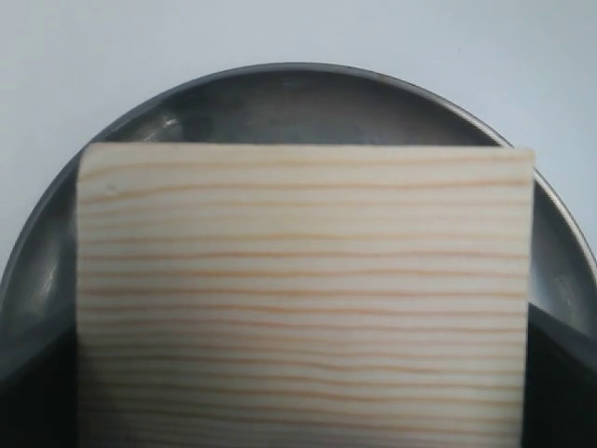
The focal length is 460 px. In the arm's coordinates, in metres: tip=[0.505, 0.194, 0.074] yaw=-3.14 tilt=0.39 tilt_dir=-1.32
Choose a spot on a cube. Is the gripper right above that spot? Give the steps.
Cube: at (302, 290)
Spot straight below the gripper: (303, 334)
Error right in the picture ≈ 0.002 m
Error up in the picture ≈ 0.019 m
Picture right, in the arm's axes = (cos(yaw), sin(yaw)) = (cos(-3.14), sin(-3.14)) = (-1.000, -0.002)
Picture up, in the arm's axes = (-sin(yaw), cos(yaw)) = (0.002, -1.000)
Move = error right * picture right + error up * picture up = 0.002 * (-1.000, -0.002) + 0.019 * (0.002, -1.000) = (-0.002, -0.019) m
Goal = tip + move = (0.505, 0.194) + (-0.002, -0.019) = (0.503, 0.175) m
Length of the move = sqrt((-0.002)^2 + (-0.019)^2) = 0.019 m
Lined up (within 0.02 m)? 0.019 < 0.02, so yes
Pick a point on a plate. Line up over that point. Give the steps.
Plate: at (279, 97)
Spot straight below the gripper: (303, 334)
Error right in the picture ≈ -0.018 m
Error up in the picture ≈ 0.083 m
Picture right, in the arm's axes = (cos(yaw), sin(yaw)) = (cos(-3.14), sin(-3.14)) = (-1.000, -0.002)
Picture up, in the arm's axes = (-sin(yaw), cos(yaw)) = (0.002, -1.000)
Move = error right * picture right + error up * picture up = -0.018 * (-1.000, -0.002) + 0.083 * (0.002, -1.000) = (0.018, -0.083) m
Goal = tip + move = (0.505, 0.194) + (0.018, -0.083) = (0.523, 0.111) m
Length of the move = sqrt(0.018^2 + (-0.083)^2) = 0.085 m
Lined up to begin with (within 0.02 m)? 0.085 >= 0.02, so no
